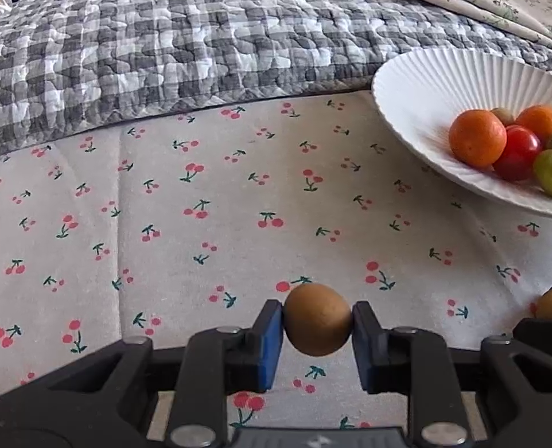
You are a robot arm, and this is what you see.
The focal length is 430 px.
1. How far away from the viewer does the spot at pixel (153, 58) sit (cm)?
Approximately 31.1 centimetres.
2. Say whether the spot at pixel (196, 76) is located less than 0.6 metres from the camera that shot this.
yep
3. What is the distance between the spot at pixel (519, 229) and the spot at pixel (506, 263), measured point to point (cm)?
Roughly 3.5 centimetres in a straight line.
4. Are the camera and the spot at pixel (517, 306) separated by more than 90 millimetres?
yep
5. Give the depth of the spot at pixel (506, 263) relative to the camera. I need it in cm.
Somewhere near 21.7 centimetres.
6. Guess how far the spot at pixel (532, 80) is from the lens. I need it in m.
0.317 metres.
